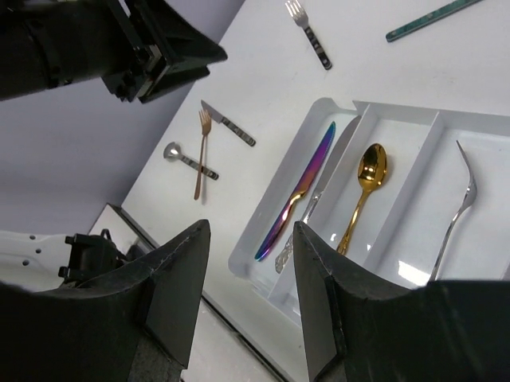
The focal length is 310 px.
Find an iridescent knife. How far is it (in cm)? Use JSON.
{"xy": [305, 182], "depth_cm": 42.0}
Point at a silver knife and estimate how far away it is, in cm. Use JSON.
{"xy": [340, 145], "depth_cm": 41.2}
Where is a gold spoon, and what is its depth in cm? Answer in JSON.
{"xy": [372, 169], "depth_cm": 35.3}
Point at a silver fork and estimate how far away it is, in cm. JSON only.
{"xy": [301, 16], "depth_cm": 58.2}
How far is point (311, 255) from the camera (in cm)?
9.9
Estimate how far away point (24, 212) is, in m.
0.644
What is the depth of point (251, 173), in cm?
50.1
